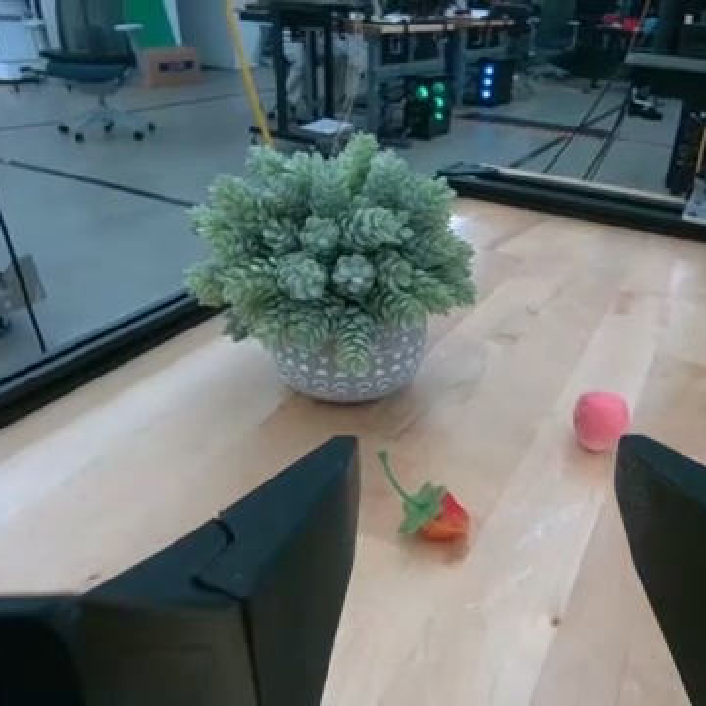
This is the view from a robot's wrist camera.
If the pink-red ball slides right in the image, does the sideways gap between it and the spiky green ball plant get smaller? No.
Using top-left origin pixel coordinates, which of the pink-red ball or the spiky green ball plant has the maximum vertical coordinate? The pink-red ball.
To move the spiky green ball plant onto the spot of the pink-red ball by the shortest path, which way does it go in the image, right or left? Right.
